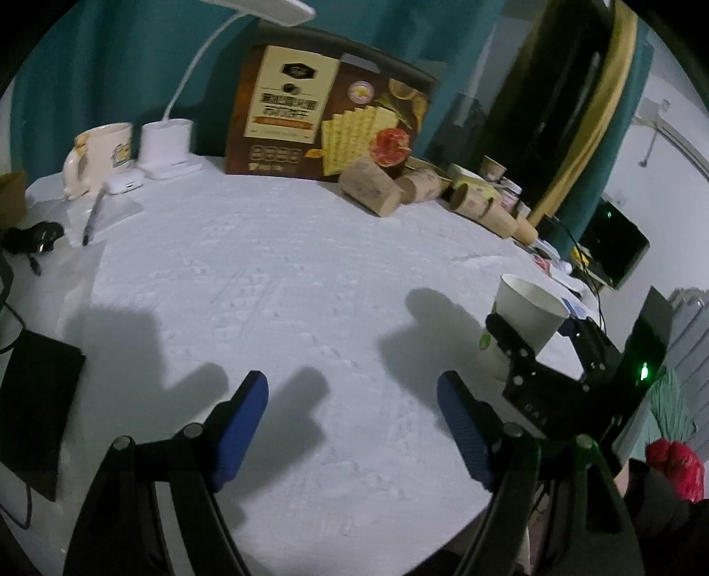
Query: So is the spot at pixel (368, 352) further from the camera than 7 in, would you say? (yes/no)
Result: Yes
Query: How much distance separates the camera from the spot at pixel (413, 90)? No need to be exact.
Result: 36 cm
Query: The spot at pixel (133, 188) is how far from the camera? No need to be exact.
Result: 25 cm
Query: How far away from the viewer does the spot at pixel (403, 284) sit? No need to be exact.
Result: 29 cm
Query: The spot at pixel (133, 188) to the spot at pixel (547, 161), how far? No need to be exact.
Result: 141 cm
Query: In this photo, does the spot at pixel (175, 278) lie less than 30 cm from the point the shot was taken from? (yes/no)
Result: Yes
